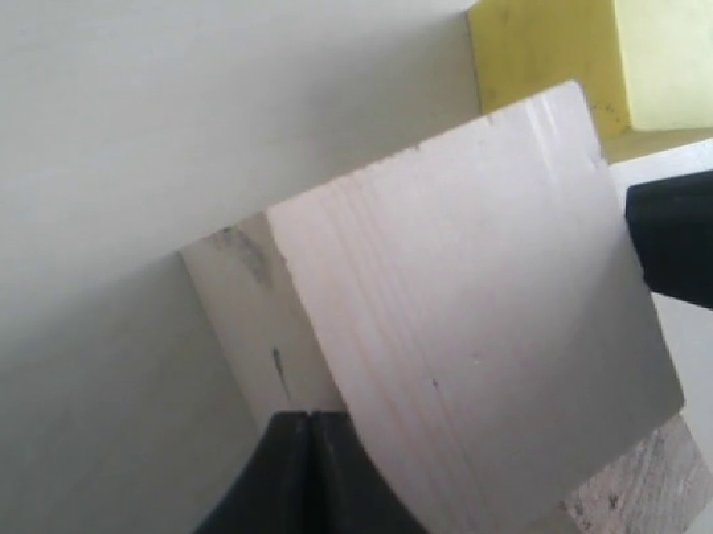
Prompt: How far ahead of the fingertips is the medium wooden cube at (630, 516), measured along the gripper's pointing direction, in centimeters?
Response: Roughly 4.8 centimeters

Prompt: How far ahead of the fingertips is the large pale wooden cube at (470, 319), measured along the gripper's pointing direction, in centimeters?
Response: Roughly 1.9 centimeters

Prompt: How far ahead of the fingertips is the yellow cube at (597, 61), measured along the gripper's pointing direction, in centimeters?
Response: Roughly 9.3 centimeters

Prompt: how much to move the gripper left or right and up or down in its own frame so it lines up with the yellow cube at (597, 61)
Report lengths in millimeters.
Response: Right 79 millimeters; up 67 millimeters

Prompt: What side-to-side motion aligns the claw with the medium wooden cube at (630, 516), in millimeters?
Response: Right 88 millimeters

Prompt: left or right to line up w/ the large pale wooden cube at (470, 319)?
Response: Right

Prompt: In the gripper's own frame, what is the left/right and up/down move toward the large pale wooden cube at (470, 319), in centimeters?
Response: Right 3.1 centimeters; up 2.0 centimeters

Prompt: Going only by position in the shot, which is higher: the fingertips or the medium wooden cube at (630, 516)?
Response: The fingertips

